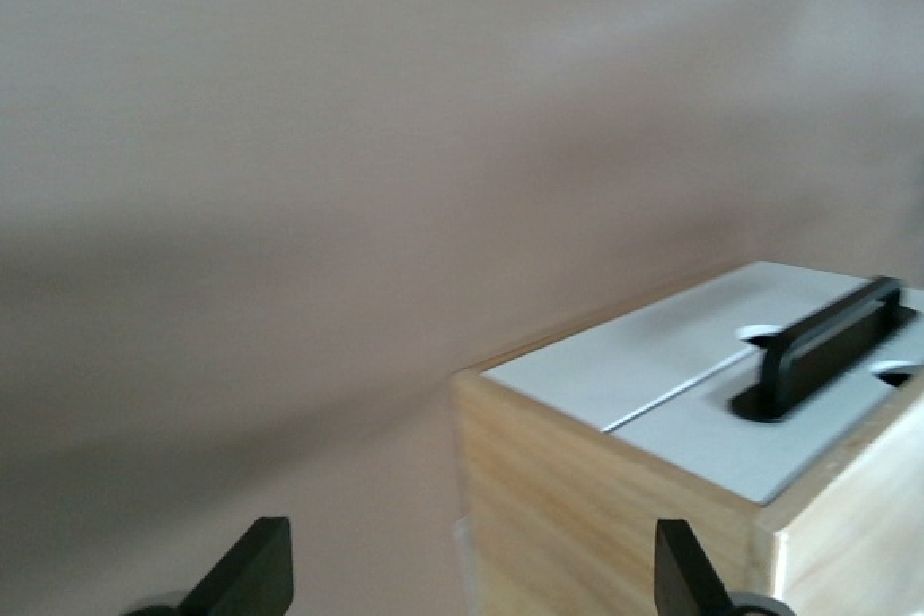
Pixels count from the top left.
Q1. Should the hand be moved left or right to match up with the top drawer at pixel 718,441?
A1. right

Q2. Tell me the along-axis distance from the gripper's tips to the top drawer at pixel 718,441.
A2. 0.12 meters

